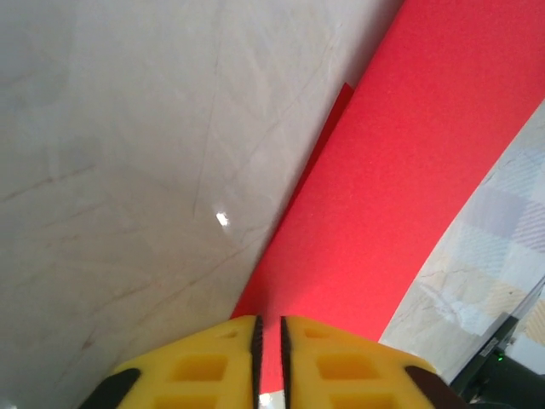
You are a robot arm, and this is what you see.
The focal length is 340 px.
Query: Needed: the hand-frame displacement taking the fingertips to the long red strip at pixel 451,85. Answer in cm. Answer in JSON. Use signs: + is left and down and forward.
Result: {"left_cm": -5.9, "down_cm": -6.0, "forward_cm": 4.5}
